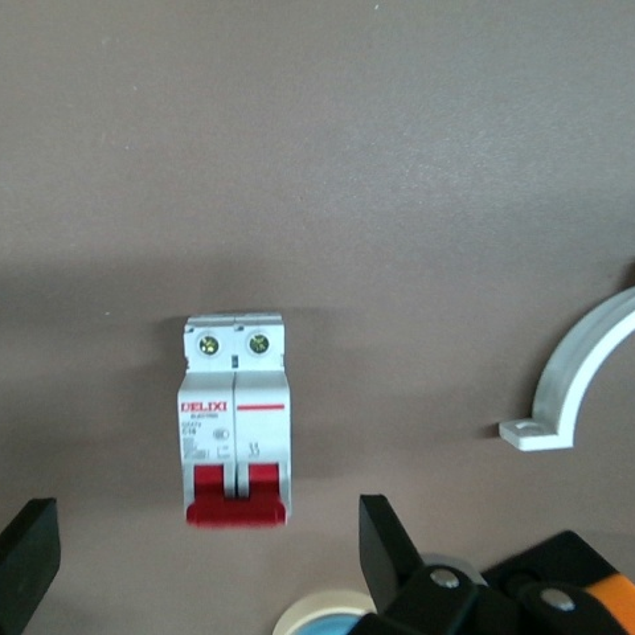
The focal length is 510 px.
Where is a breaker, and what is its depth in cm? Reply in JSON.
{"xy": [234, 389], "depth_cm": 16.5}
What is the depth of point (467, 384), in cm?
22.4
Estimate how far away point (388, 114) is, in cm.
20.5
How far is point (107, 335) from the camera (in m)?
0.223
